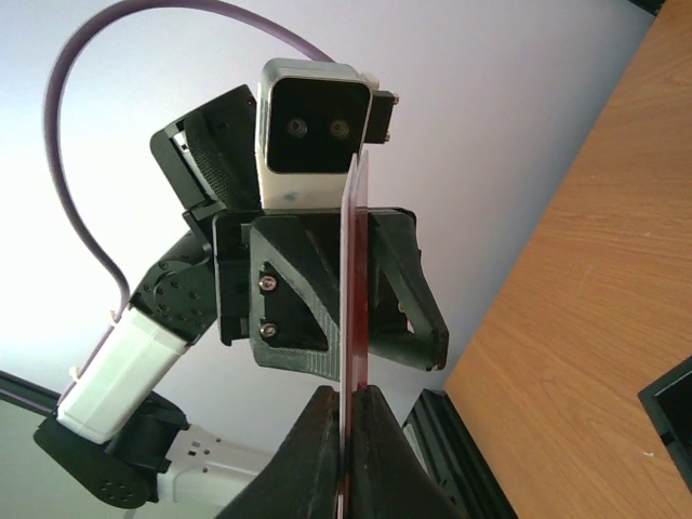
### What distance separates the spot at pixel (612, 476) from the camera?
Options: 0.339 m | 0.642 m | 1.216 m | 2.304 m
0.339 m

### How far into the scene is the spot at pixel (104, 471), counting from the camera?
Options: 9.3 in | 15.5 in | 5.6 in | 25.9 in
15.5 in

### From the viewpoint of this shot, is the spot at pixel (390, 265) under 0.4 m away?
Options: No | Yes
Yes

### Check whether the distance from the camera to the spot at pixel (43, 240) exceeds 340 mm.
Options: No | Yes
Yes

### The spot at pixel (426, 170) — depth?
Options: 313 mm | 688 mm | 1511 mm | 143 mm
688 mm

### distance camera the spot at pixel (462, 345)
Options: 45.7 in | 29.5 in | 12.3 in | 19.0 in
29.5 in

